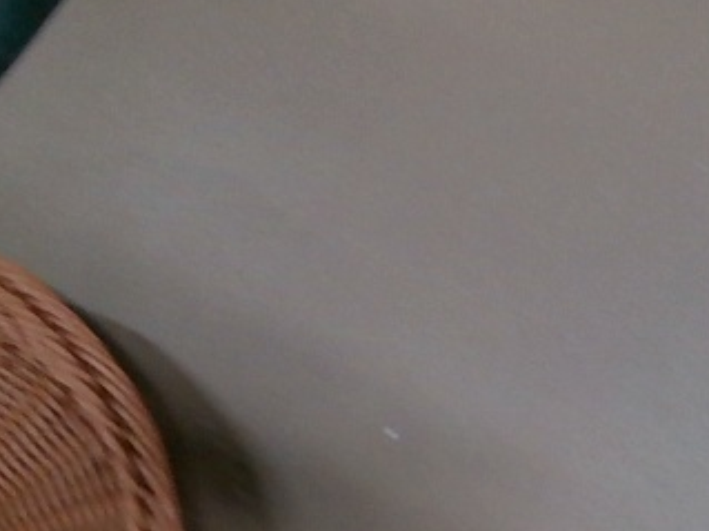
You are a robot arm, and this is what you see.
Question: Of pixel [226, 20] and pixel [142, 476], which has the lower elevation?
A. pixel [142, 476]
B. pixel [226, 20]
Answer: B

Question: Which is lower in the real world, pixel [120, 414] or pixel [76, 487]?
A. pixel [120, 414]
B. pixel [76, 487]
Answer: B

